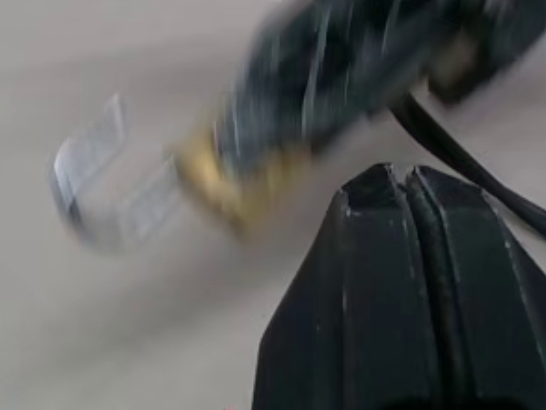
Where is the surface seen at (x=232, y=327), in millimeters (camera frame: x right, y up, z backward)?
(-11, -34, -215)

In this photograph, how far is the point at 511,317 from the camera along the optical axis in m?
0.07

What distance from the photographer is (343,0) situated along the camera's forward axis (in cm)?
15.8

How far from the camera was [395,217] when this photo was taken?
0.257ft

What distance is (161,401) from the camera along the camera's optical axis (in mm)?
196

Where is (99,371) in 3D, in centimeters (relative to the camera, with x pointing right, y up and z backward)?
(-4.4, -4.3, -19.9)

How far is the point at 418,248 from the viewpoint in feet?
0.24

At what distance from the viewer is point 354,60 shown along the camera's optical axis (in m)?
0.16

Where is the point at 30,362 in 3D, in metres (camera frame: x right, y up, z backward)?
(-0.061, -0.040, -0.198)

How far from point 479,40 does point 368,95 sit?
36 millimetres

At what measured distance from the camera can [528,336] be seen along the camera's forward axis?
0.07 metres

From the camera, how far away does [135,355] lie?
0.20 m

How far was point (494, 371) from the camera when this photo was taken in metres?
0.06
